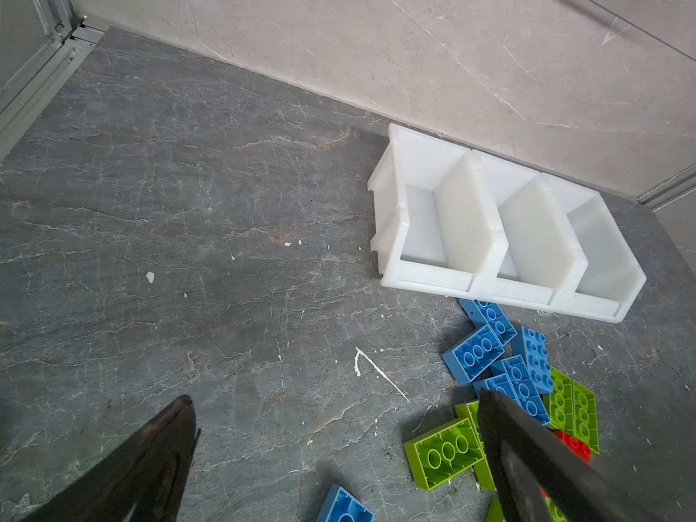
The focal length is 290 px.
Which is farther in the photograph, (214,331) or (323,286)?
(323,286)

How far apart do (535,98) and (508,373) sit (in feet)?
1.481

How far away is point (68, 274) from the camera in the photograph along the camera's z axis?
0.781ft

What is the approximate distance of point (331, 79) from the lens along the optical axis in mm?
472

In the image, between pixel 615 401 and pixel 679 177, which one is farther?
pixel 679 177

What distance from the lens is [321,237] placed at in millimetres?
339

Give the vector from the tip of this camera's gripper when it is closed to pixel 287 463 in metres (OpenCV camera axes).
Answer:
(-0.045, 0.102, 0.140)

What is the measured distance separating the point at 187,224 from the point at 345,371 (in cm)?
20.8

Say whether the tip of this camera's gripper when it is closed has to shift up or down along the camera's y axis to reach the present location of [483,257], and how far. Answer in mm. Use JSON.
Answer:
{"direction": "up", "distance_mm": 51}

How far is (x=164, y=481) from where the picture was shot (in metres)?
0.081

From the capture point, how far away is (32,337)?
21.4cm

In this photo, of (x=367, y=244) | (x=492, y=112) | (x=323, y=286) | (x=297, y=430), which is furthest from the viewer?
(x=492, y=112)

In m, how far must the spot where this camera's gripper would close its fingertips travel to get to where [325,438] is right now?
0.183

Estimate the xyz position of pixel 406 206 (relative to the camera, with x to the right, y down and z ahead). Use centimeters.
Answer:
(5.9, -5.2, 29.5)

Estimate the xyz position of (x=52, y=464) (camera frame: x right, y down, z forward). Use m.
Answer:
(-0.193, 0.124, 0.191)

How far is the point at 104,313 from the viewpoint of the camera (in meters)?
0.235

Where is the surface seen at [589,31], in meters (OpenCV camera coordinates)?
(0.361, -0.320, 0.429)

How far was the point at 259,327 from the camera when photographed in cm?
27.3

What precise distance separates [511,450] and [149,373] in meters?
0.250

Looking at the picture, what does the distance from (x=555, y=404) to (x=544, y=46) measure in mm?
476

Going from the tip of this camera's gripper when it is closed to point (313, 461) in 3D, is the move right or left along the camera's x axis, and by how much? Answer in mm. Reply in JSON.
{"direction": "left", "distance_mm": 26}

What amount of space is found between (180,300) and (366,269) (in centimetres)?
19.1

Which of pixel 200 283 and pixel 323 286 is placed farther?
pixel 323 286

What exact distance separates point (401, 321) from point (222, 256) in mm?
200

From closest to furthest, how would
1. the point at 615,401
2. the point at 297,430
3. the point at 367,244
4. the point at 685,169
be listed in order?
the point at 297,430 → the point at 367,244 → the point at 615,401 → the point at 685,169

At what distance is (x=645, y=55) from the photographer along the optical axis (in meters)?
0.459

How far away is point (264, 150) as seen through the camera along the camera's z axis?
36.7 cm
